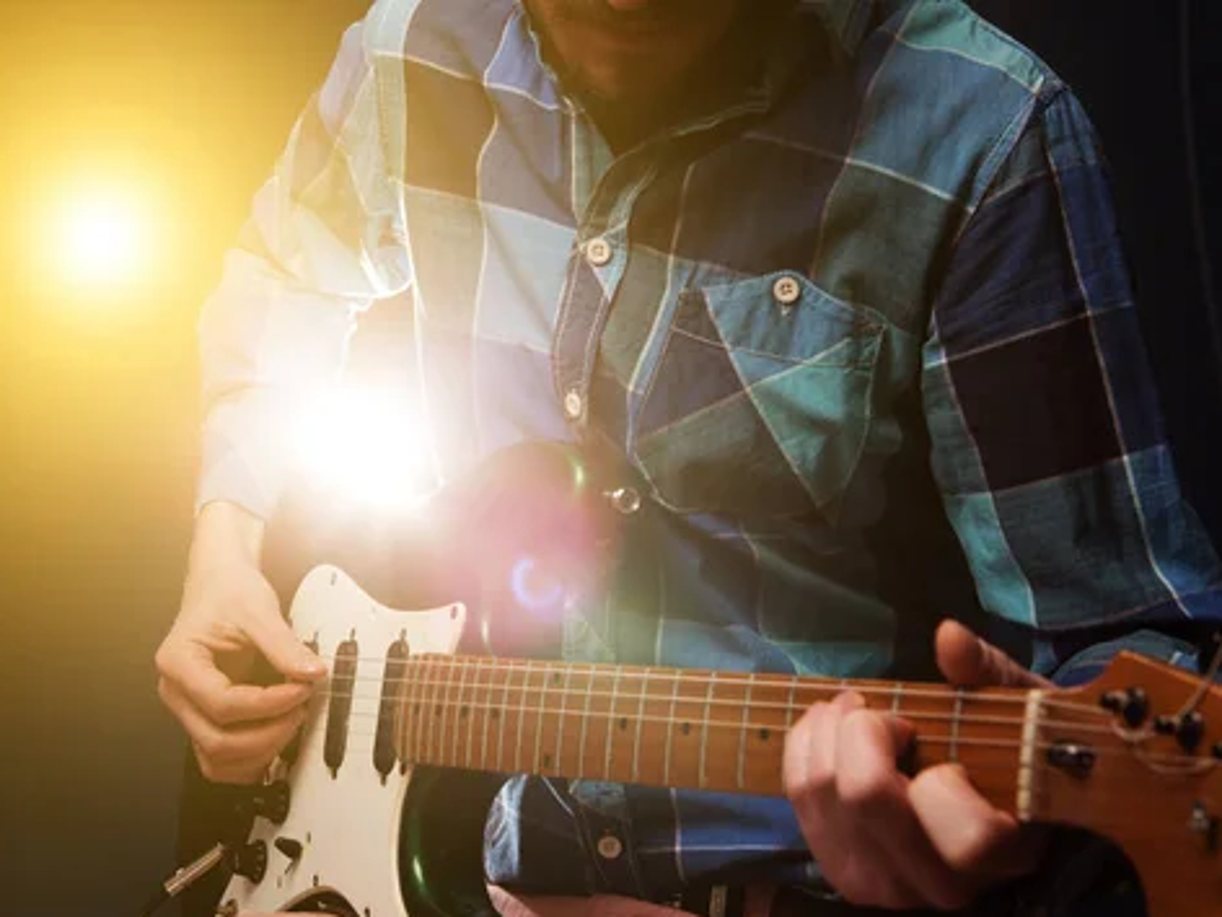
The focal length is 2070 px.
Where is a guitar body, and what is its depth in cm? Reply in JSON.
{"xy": [343, 755], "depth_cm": 151.0}
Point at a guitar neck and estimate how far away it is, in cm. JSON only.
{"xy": [682, 724], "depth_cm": 125.5}
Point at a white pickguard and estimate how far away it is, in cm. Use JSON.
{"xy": [358, 788], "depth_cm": 148.4}
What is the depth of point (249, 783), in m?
1.583
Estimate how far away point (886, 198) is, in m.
1.403
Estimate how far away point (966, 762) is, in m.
1.145
